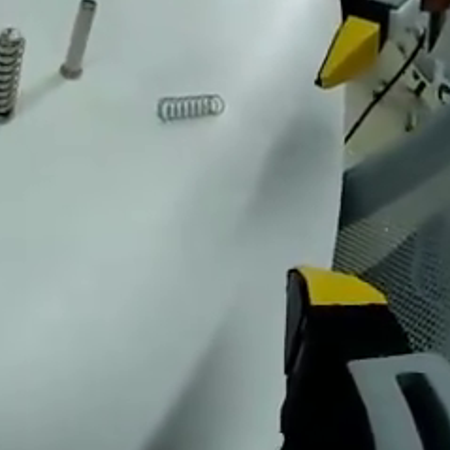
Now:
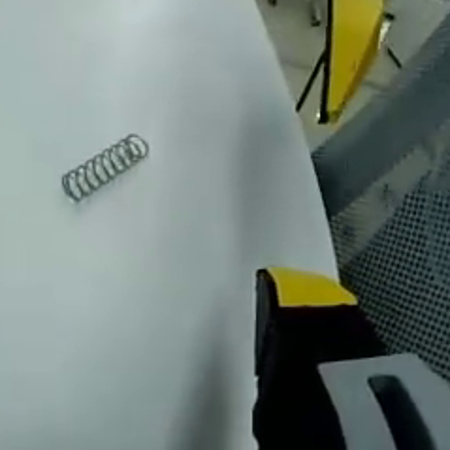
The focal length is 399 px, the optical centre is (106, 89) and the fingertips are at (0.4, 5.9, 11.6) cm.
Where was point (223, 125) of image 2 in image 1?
[281, 121]
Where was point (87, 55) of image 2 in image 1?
[199, 42]
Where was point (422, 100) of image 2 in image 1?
[435, 145]
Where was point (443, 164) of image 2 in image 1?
[439, 201]
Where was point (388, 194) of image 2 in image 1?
[390, 218]
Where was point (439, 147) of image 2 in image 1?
[441, 186]
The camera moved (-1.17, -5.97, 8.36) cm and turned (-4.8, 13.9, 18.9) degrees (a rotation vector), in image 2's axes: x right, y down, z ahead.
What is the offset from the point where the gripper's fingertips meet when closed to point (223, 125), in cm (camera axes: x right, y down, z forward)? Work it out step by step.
In image 1: (281, 121)
Lens distortion: large, but it has little effect on this depth
With the camera's turn undone = (281, 121) rotated by (4.8, -13.9, -18.9) degrees = (172, 48)
Shift in y = 48 - 125 = -77 px
Pixels from centre = 48 - 89 = -41 px
Depth = (focal length * move down - pixels from centre * move ahead) / shift = (399 * (-5.97) - (-41) * 8.36) / (-77) = (-2382.03 - (-342.76)) / (-77) = -2039.27 / (-77) = 26.5 cm
Right of the camera: about 8.0 cm
Down from the camera: about 2.4 cm
From the fingertips = (right, down, depth) - fingertips = (8.0, 2.4, 26.5) - (0.4, 5.9, 11.6) = (7.6, -3.5, 14.9) cm
Is that point where the fingertips would close? no
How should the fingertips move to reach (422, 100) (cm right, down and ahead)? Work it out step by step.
In image 1: (435, 145)
Lens distortion: too large to triangulate
Depth by eye: about 19.1 cm
Right of the camera: about 19.7 cm
Down from the camera: about 0.7 cm
From the fingertips = (right, down, depth) - fingertips = (19.7, 0.7, 19.1) - (0.4, 5.9, 11.6) = (19.3, -5.2, 7.5) cm
Is that point where the fingertips would close? no
